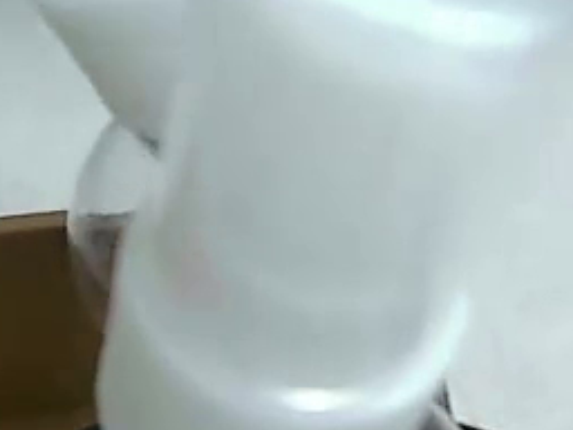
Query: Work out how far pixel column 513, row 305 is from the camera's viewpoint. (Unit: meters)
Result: That's 0.227 m.
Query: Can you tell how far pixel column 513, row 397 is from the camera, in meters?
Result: It's roughly 0.209 m from the lens.
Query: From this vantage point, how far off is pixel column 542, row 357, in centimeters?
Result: 21.6 cm, roughly.
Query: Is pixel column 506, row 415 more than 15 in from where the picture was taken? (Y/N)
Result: N
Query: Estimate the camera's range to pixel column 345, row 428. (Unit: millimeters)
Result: 94 mm.
